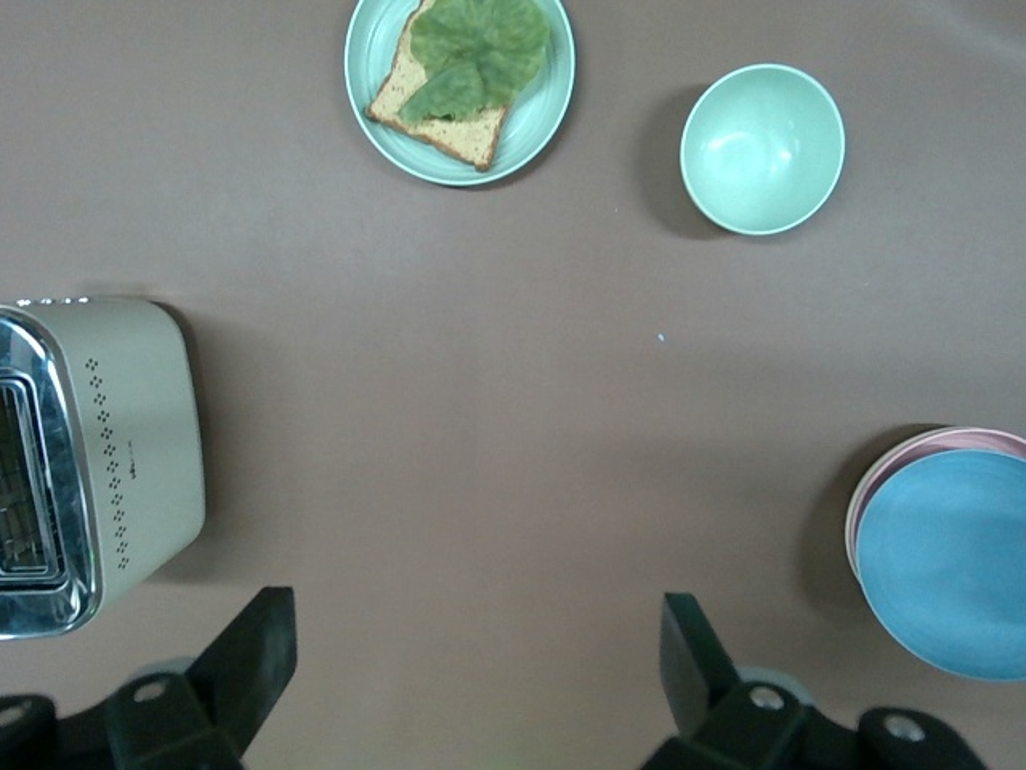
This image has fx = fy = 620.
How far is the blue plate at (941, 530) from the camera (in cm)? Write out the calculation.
Actual size: about 20.0 cm
Opposite edges: (941, 454), (941, 668)
Apparent size = 668 - 454 = 214 px
Distance = focal length * actual size / apparent size = 620 * 20.0 / 214 = 57.9 cm
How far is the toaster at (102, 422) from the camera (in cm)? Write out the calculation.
Actual size: about 24.8 cm
Opposite edges: (102, 299), (102, 608)
Apparent size = 608 - 299 = 309 px
Distance = focal length * actual size / apparent size = 620 * 24.8 / 309 = 49.8 cm
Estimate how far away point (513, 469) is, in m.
0.612
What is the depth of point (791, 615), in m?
0.631
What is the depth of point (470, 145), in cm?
53.7
